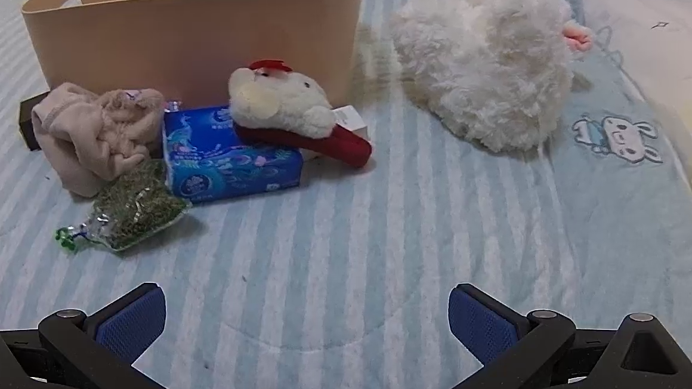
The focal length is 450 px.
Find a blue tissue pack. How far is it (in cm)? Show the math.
Location: (229, 160)
Endpoints: (163, 160), (280, 146)
Size in the image = sqrt((280 - 163)**2 + (160 - 146)**2) = 118 px
Actual size ~ 7.9 cm
Distance = focal length * actual size / size in the image = 450 * 7.9 / 118 = 30.1 cm
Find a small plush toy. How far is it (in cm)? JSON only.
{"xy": [292, 116], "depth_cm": 28.1}
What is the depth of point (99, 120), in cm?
26.0
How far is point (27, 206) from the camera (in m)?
0.288
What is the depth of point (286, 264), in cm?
26.8
